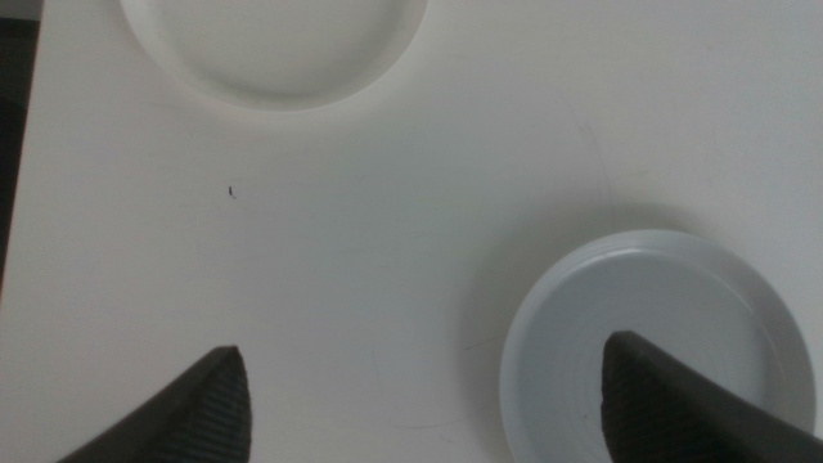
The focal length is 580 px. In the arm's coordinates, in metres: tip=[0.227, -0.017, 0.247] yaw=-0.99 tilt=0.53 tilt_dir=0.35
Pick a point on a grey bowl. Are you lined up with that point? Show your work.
Grey bowl: pixel (682, 304)
Spot straight below the gripper: (373, 345)
Offset right in the image ≈ 0.183 m
Offset up in the image ≈ 0.019 m
Image right, in the arm's axes = (cos(yaw), sin(yaw)) = (cos(-0.99), sin(-0.99)) = (0.549, -0.836)
Image up, in the arm's axes = (-sin(yaw), cos(yaw)) = (0.836, 0.549)
Move = offset right × image right + offset up × image up = 0.183 × (0.549, -0.836) + 0.019 × (0.836, 0.549) = (0.116, -0.143) m
Goal = tip + move = (0.227, -0.017) + (0.116, -0.143) = (0.343, -0.160) m
Distance to move = √(0.116² + (-0.143)²) = 0.184 m
Lined up (within 0.02 m)? 0.184 ≥ 0.02, so no
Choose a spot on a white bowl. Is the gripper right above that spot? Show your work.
White bowl: pixel (274, 46)
Spot straight below the gripper: (373, 345)
Offset right in the image ≈ -0.057 m
Offset up in the image ≈ 0.183 m
Image right, in the arm's axes = (cos(yaw), sin(yaw)) = (cos(-0.99), sin(-0.99)) = (0.549, -0.836)
Image up, in the arm's axes = (-sin(yaw), cos(yaw)) = (0.836, 0.549)
Move = offset right × image right + offset up × image up = -0.057 × (0.549, -0.836) + 0.183 × (0.836, 0.549) = (0.122, 0.148) m
Goal = tip + move = (0.227, -0.017) + (0.122, 0.148) = (0.349, 0.131) m
Distance to move = √(0.122² + 0.148²) = 0.192 m
Lined up (within 0.02 m)? 0.192 ≥ 0.02, so no
